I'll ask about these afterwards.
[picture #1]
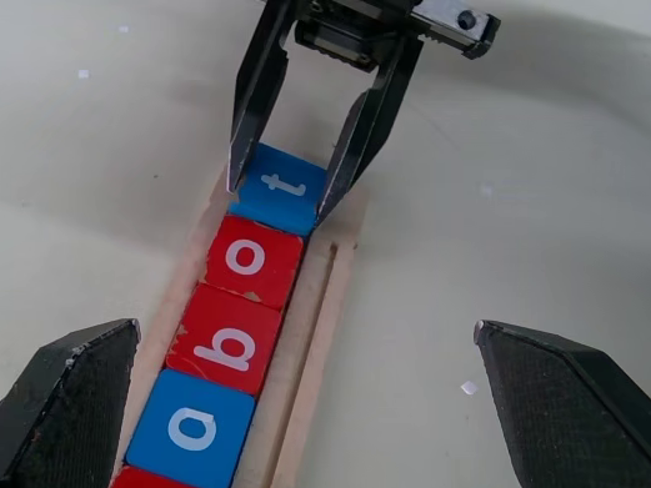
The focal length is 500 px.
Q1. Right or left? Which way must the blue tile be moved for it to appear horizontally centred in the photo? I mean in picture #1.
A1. Right.

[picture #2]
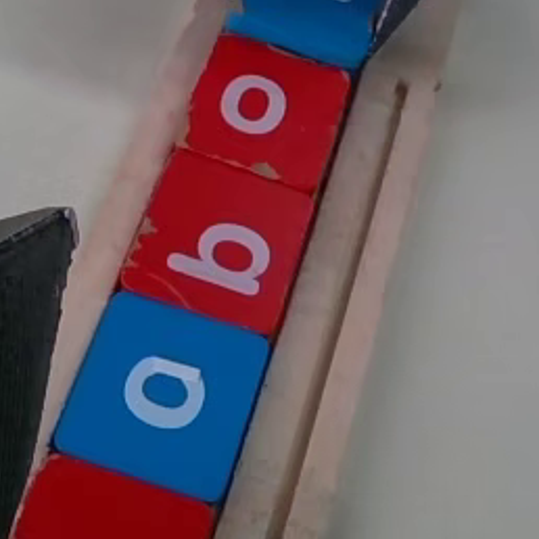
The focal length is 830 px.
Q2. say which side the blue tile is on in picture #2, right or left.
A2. Left.

